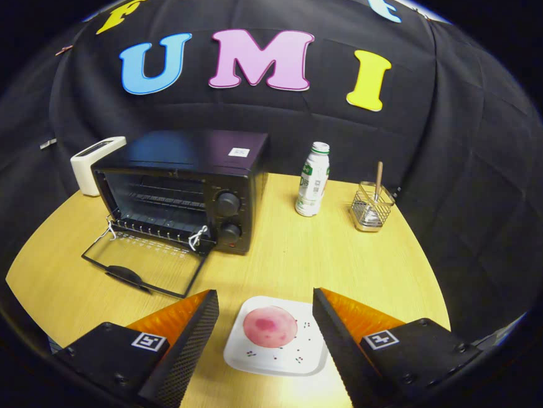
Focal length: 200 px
Q: The spot at (335,171) or the white square plate at (300,360): which one is farther away from the camera?
A: The spot at (335,171)
Q: Need depth of the wooden table at (294,258) from the camera.
A: 38.3 cm
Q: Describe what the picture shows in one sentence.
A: A two-fingered gripper reaches toward a white plate with a round pink item on a wooden table, with an open black toaster oven, a white bottle and a small wire basket behind it and colorful letters on a black curtain.
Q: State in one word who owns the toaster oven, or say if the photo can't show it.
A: Unknown
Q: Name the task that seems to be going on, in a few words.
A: Handling a plate near an open toaster oven
